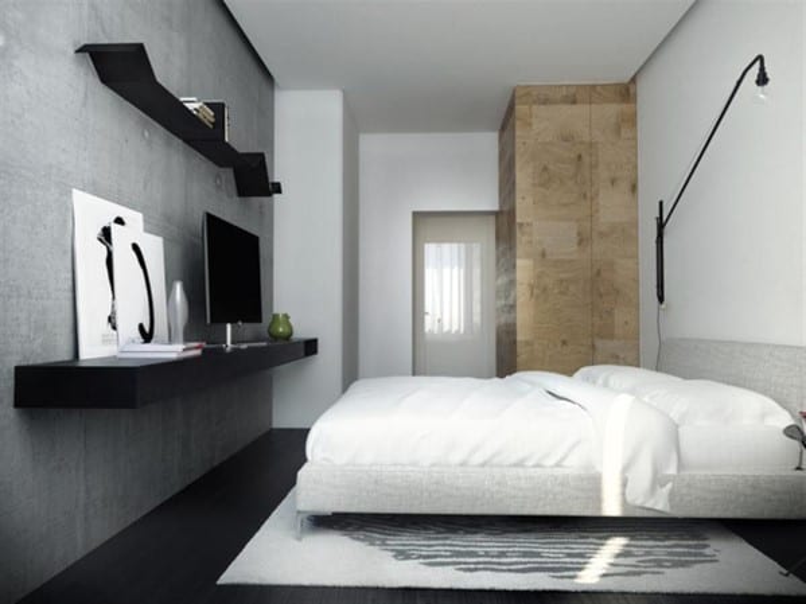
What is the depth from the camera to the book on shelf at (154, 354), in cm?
210.9
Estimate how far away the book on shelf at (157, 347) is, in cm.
211.1
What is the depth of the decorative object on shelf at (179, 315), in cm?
254.7
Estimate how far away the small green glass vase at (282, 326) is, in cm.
407.4
